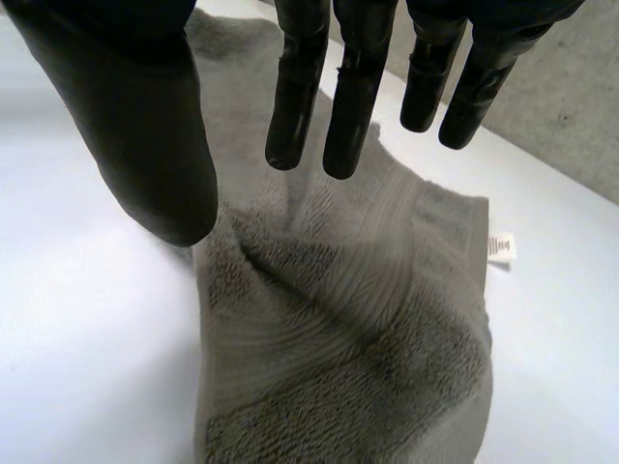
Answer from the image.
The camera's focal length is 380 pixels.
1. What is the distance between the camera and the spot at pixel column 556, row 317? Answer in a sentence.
The distance between the lens and the spot at pixel column 556, row 317 is 391 mm.
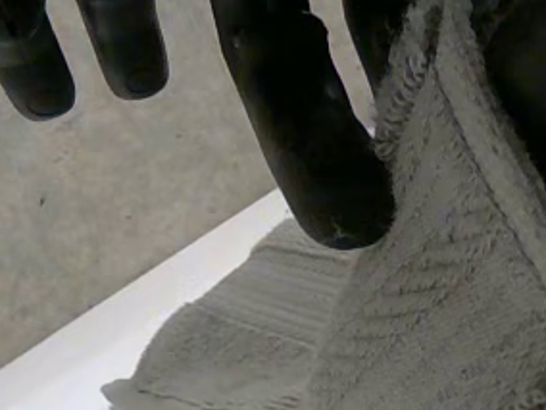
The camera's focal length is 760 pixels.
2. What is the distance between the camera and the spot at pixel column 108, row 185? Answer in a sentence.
The distance between the lens and the spot at pixel column 108, row 185 is 692 mm.
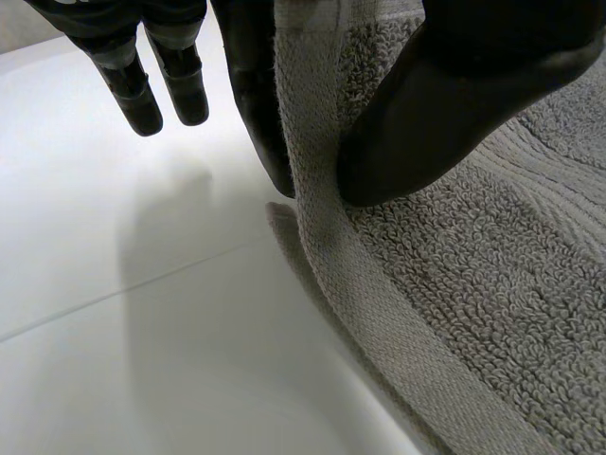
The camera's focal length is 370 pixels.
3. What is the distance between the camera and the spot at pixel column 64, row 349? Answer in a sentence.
The distance between the lens and the spot at pixel column 64, row 349 is 149 mm.
